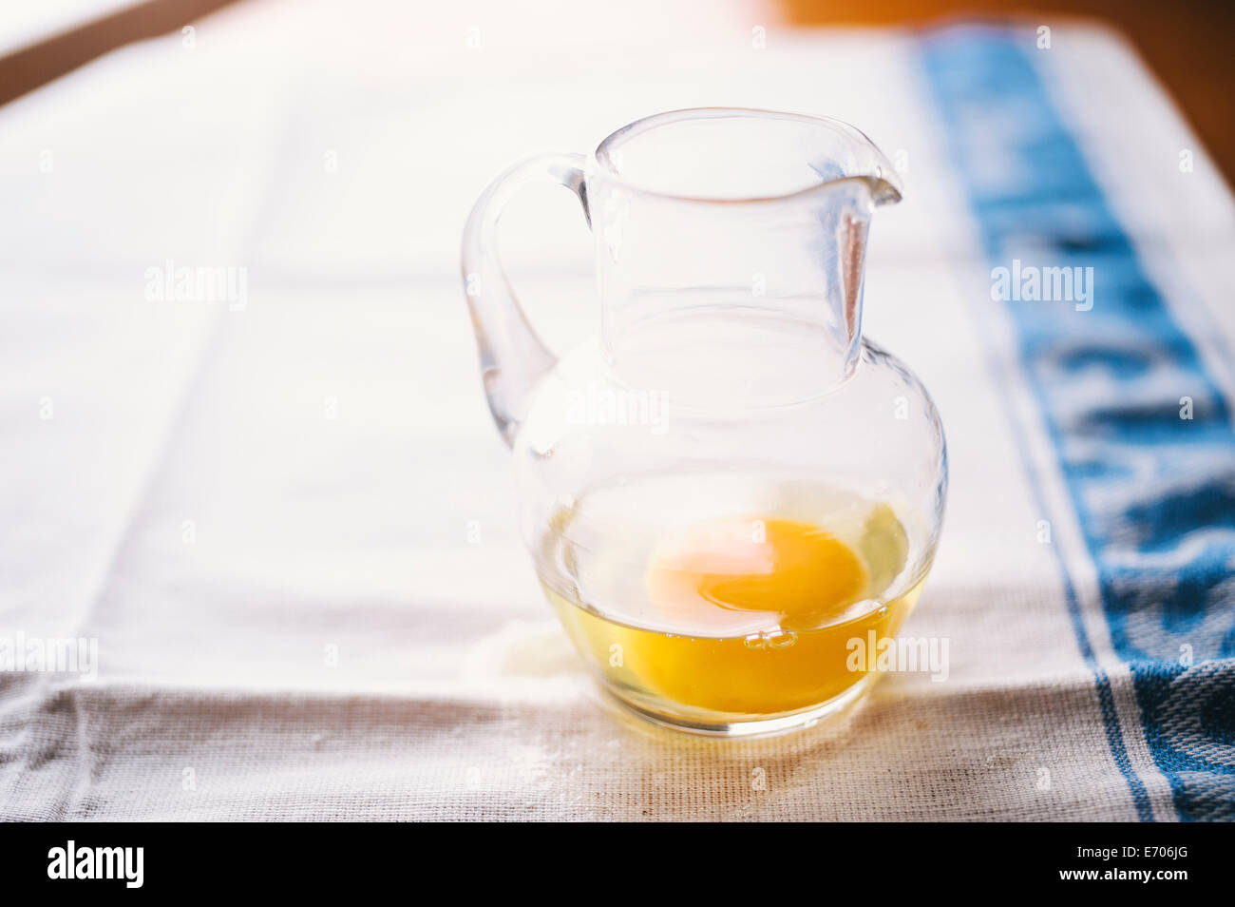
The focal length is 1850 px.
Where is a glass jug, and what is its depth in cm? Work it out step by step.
Position in the image: (720, 420)
Opposite edges: (680, 114), (754, 732)
Size in the image = sqrt((754 - 680)^2 + (732 - 114)^2) = 622 px
Real size: about 11.7 cm
Distance = focal length * real size / size in the image = 1850 * 11.7 / 622 = 34.8 cm
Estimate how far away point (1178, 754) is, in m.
0.35
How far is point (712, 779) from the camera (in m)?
0.35
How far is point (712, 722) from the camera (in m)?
0.36
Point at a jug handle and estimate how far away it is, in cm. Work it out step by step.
Position in the image: (497, 294)
Opposite edges: (506, 442), (522, 161)
Size in the image = sqrt((522 - 506)^2 + (442 - 161)^2) = 281 px
Real size: about 5.7 cm
Distance = focal length * real size / size in the image = 1850 * 5.7 / 281 = 37.5 cm
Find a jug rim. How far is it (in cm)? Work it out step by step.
Position in the image: (871, 181)
Opposite edges: (597, 148), (896, 171)
Size in the image = sqrt((896 - 597)^2 + (171 - 148)^2) = 300 px
Real size: about 5.4 cm
Distance = focal length * real size / size in the image = 1850 * 5.4 / 300 = 33.3 cm
